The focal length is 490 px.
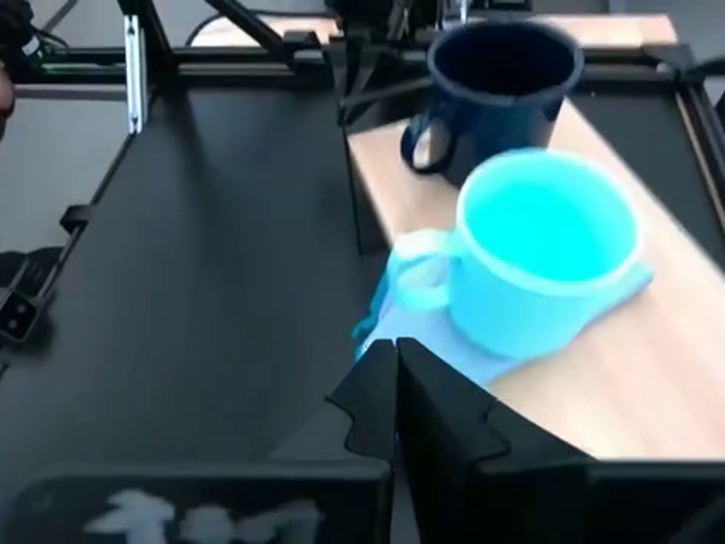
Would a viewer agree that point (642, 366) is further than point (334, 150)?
No

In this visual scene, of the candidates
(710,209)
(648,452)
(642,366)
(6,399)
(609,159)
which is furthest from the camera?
(710,209)

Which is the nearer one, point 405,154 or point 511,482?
point 511,482

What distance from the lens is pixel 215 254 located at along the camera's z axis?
1.804ft

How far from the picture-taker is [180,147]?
0.658 metres

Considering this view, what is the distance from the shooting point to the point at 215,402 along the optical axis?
0.452 meters

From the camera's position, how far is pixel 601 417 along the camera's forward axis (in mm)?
275

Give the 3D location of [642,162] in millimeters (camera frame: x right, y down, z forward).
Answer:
(333, -130, 590)

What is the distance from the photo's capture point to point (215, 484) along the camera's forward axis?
0.034m

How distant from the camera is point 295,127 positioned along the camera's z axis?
2.178 ft

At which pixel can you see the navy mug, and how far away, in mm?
(502,68), 373 mm

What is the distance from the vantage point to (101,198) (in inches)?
24.10

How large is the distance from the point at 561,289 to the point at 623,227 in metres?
0.054

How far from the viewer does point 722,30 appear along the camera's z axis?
234.0 centimetres

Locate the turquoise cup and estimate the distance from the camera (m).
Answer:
(539, 250), 0.290 m

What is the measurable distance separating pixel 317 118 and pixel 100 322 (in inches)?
14.98

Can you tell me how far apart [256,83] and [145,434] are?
0.521 m

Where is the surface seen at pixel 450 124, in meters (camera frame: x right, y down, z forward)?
(0.060, -0.101, 0.336)

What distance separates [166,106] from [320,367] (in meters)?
0.487
